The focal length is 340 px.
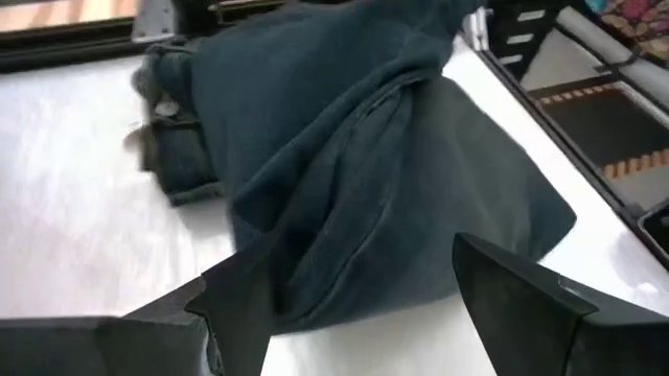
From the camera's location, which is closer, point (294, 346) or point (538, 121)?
point (294, 346)

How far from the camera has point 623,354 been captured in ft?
0.164

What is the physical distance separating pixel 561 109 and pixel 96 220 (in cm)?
194.5

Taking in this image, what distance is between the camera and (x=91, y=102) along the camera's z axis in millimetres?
410

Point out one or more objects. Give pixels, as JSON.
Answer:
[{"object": "dark garment", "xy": [355, 178]}]

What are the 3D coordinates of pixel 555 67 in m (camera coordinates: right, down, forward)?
(1.209, -0.688, 1.858)

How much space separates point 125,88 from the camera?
0.428 meters

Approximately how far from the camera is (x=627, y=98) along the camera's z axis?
1.714 m

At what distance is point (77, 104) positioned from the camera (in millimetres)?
406

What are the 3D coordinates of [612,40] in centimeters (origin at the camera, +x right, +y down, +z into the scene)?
(147.0, -81.0, 179.3)

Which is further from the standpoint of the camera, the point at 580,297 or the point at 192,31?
the point at 192,31

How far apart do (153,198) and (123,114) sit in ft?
0.460

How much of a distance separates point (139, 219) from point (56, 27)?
14.08 inches

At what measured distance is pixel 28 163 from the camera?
13.87 inches

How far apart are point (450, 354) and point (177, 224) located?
0.863 feet

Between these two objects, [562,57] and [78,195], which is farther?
[562,57]

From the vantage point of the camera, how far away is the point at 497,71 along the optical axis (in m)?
0.448

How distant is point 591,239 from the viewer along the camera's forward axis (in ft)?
1.038
